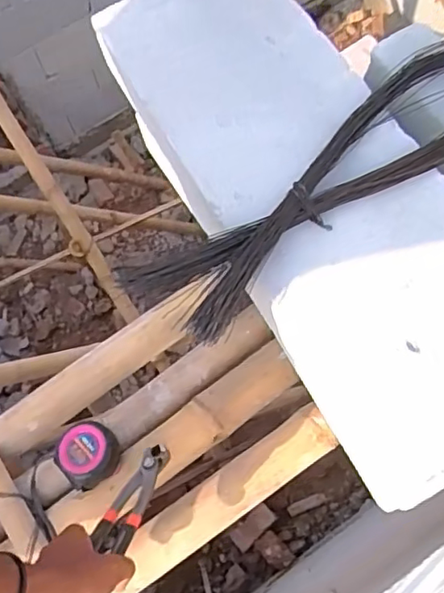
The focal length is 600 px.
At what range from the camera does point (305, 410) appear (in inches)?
28.74

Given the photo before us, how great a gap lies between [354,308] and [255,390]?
0.255 m

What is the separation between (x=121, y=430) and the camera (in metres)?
0.761

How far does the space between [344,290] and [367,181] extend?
108mm

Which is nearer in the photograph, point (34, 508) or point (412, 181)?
point (412, 181)

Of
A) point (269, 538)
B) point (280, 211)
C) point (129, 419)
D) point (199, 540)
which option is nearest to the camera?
point (280, 211)

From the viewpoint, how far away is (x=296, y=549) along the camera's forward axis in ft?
8.479

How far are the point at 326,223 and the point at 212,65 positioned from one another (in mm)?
229

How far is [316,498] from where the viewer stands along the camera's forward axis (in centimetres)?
270.4

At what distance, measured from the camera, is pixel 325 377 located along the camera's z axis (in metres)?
0.551

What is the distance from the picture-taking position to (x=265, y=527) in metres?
2.604

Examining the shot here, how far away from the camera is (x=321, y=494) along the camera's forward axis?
2710 millimetres

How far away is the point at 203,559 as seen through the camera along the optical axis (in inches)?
103.69

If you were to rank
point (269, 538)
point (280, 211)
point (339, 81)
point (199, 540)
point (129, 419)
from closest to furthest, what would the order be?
point (280, 211), point (339, 81), point (199, 540), point (129, 419), point (269, 538)

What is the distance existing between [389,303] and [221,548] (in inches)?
94.31

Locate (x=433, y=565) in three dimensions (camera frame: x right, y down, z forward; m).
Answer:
(0.246, 0.312, 0.679)

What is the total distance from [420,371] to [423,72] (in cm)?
31.3

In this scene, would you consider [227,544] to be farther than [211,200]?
Yes

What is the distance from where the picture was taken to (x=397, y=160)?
0.558m

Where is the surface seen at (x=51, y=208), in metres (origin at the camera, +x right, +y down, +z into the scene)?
(-0.602, -0.308, 2.115)

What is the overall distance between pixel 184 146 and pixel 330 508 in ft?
7.849

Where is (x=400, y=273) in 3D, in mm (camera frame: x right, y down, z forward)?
(161, -21, 536)

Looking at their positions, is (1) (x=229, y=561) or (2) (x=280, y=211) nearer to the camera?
(2) (x=280, y=211)
